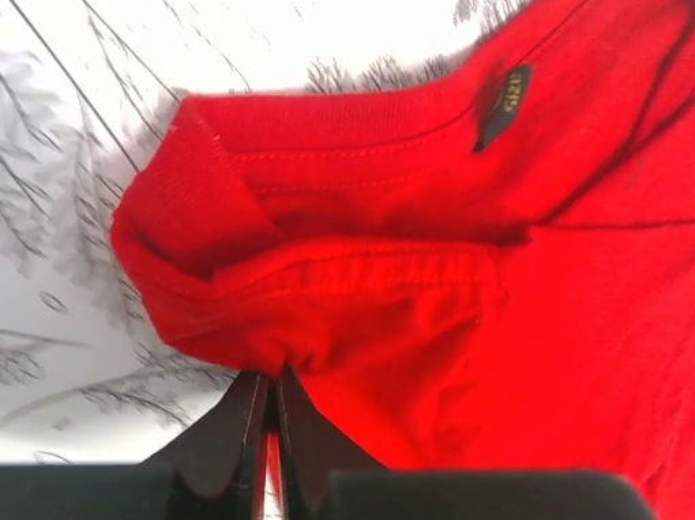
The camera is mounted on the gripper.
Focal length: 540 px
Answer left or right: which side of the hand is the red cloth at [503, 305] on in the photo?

right

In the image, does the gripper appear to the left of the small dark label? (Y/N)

Y

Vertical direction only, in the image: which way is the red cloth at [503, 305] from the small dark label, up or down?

down

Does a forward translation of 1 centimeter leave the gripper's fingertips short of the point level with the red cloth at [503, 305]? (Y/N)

Y

